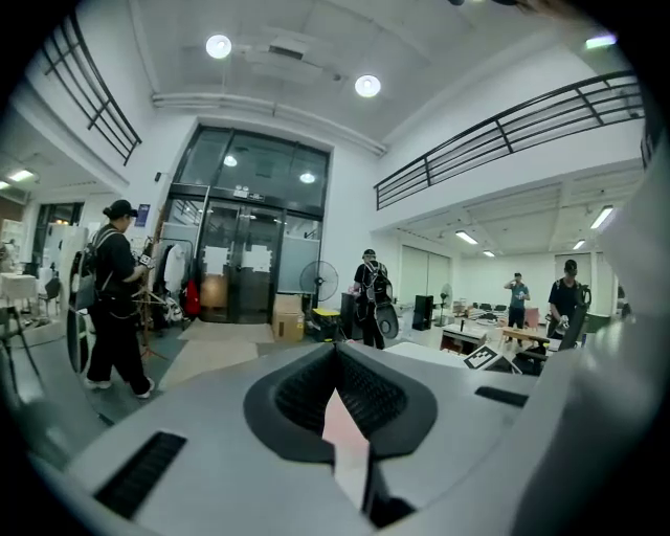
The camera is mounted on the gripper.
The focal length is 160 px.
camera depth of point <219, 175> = 10 feet
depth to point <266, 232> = 11 feet
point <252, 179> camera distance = 11 feet
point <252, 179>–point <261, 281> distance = 8 feet
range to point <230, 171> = 10 feet
